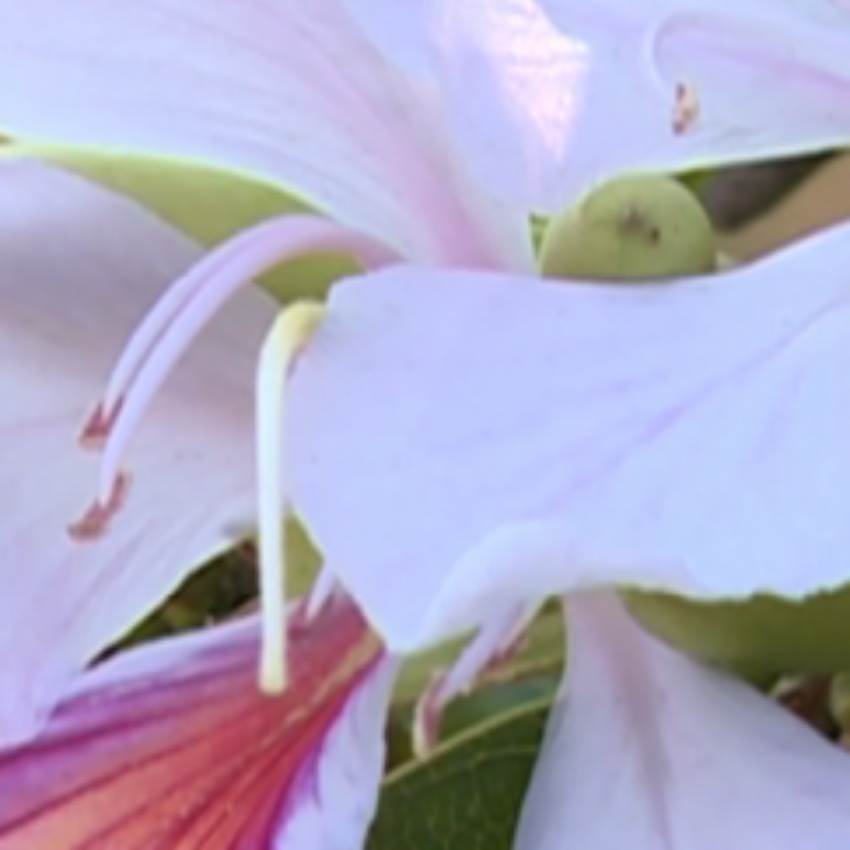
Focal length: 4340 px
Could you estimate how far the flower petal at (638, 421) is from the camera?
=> 25 cm
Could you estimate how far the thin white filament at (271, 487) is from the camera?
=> 25 cm
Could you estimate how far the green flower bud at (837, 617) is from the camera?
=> 27 cm
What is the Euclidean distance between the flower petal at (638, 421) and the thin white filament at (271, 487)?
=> 2 cm
